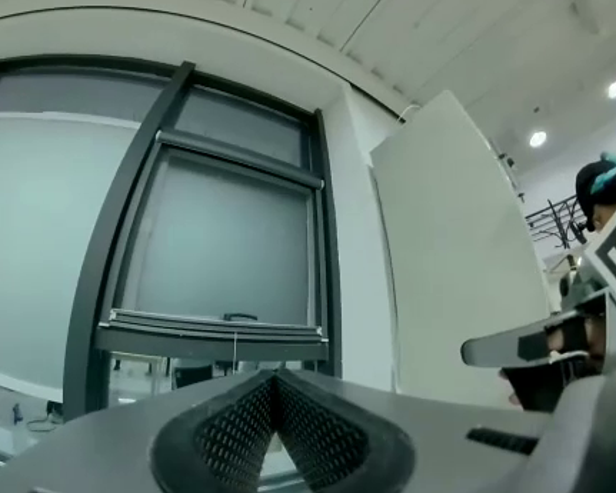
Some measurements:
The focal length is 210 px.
Question: From where this photo was taken, how far away is the screen near <220, 237>? Use a full sentence.
Answer: From the lens, the screen near <220, 237> is about 84.0 cm away.

Question: I'm checking: the surface at <190, 236> further than 110 cm from the camera?
Answer: no

Question: If you stretched a string from the screen near <220, 237> straight to the surface at <385, 367>, how long would it be? Use a full sentence.
Answer: The vector from the screen near <220, 237> to the surface at <385, 367> has a length of 77.9 cm.

Question: What is the distance between the surface at <266, 110> and the surface at <190, 236>, measured point to point? Use a full sentence.
Answer: The estimated distance from the surface at <190, 236> to the surface at <266, 110> is 108.5 cm.

Question: What depth would a depth sensor at the camera report for the surface at <438, 260>? Use a full sentence.
Answer: As far as I can tell, the surface at <438, 260> is 58.2 cm from the camera.

